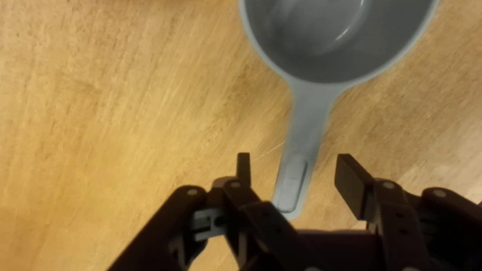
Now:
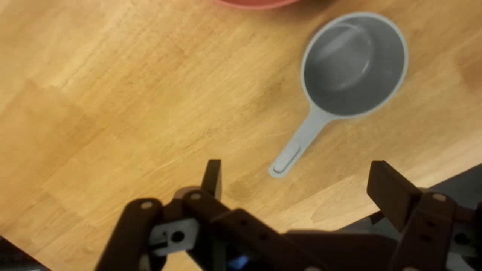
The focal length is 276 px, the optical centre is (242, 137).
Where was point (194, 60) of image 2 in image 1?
[112, 91]
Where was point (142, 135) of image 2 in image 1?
[98, 217]
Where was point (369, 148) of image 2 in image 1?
[424, 116]
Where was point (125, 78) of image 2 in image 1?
[40, 151]
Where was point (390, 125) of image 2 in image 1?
[444, 69]
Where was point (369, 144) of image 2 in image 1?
[421, 111]
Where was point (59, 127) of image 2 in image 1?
out of view
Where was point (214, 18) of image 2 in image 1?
[107, 20]
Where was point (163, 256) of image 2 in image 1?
on the gripper
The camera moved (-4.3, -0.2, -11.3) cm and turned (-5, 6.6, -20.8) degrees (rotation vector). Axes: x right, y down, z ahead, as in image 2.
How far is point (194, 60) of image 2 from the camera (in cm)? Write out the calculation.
Same point in image 1: (112, 91)
Lens distortion: small
Without the rotation = (112, 91) rotated by (5, -6.6, 20.8) degrees = (100, 9)
Shift in x = 100 - 194 = -94 px
Pixels from centre = 100 - 242 = -142 px
Depth = (focal length · move right - pixels from centre · move ahead) / shift = (276 · (-4.3) - (-142) · (-11.3)) / (-94) = (-1186.8 - 1604.6) / (-94) = -2791.4 / (-94) = 29.7 cm
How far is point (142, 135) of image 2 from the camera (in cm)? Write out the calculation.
Same point in image 1: (98, 217)
Lens distortion: small
Without the rotation = (98, 217) rotated by (5, -6.6, 20.8) degrees = (41, 132)
Shift in x = 41 - 142 = -101 px
Pixels from centre = 41 - 242 = -201 px
Depth = (focal length · move right - pixels from centre · move ahead) / shift = (276 · (-4.3) - (-201) · (-11.3)) / (-101) = (-1186.8 - 2271.3) / (-101) = -3458.1 / (-101) = 34.2 cm
